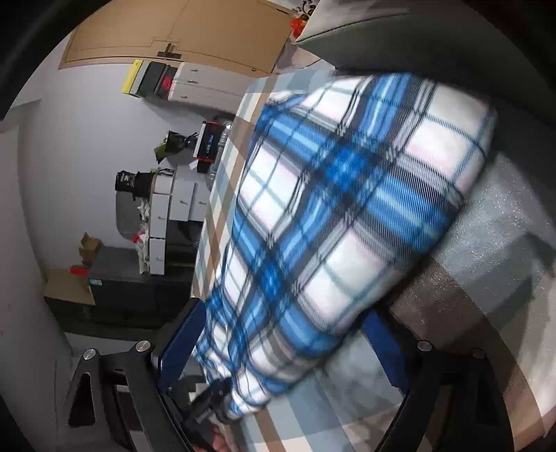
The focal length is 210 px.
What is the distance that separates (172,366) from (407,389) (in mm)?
90

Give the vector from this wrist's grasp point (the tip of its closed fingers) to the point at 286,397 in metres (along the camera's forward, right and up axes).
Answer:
(0.054, 0.001, -0.128)

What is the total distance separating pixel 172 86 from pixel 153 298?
1.817 meters

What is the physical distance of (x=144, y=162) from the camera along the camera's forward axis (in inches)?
59.31

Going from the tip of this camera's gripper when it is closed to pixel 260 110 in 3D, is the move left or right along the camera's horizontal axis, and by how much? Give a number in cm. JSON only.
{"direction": "left", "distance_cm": 4.1}

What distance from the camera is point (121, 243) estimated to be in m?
1.807

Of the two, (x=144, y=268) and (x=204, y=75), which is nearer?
(x=204, y=75)

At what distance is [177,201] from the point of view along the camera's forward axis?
4.681 ft

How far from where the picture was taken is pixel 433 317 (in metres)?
0.083

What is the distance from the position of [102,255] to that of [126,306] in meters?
0.581

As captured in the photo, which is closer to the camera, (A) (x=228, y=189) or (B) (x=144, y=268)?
(A) (x=228, y=189)

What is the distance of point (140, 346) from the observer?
69mm

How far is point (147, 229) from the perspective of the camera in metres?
1.494

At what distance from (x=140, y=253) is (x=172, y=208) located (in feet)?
2.032

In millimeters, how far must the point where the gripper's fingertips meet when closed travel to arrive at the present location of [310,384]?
95

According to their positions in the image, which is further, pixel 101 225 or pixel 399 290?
pixel 101 225

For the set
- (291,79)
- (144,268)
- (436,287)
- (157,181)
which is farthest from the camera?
(144,268)

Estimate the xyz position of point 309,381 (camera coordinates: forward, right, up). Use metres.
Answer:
(0.158, 0.022, -0.122)

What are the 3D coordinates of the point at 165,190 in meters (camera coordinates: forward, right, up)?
(1.368, -0.856, 0.359)

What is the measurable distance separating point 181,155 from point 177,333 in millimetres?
1779

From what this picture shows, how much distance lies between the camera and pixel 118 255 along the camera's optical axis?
1740 millimetres

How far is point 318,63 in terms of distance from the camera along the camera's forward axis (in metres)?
0.874

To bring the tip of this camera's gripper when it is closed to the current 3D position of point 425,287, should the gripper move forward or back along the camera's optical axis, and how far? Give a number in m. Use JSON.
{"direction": "back", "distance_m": 0.041}

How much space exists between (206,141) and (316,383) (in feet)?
4.044

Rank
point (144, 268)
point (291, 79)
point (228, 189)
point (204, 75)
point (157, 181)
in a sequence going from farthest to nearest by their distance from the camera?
point (144, 268) → point (157, 181) → point (204, 75) → point (228, 189) → point (291, 79)

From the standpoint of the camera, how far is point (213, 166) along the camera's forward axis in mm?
1191

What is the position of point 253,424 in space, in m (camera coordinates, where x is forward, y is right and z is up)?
(0.238, -0.046, -0.281)
